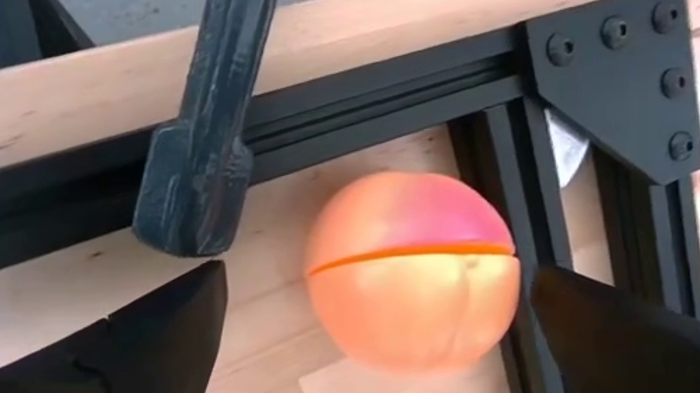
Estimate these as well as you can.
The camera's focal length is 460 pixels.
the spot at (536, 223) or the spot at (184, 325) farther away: the spot at (536, 223)
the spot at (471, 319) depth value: 0.104 m
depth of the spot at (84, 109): 0.111 m
